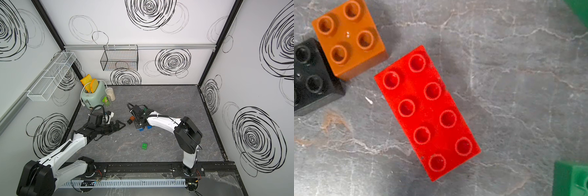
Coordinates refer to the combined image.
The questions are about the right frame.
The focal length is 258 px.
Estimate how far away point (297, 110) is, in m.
0.145
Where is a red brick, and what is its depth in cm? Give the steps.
Pixel: (425, 112)
Opposite edges: (397, 60), (457, 166)
Size in the image = sqrt((457 - 397)**2 + (166 - 60)**2) = 122 px
Actual size ~ 6.3 cm
Depth = focal length * actual size / size in the image = 258 * 6.3 / 122 = 13.3 cm
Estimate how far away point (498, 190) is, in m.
0.160
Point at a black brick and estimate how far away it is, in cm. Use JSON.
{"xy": [300, 78], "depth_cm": 14.3}
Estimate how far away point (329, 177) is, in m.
0.166
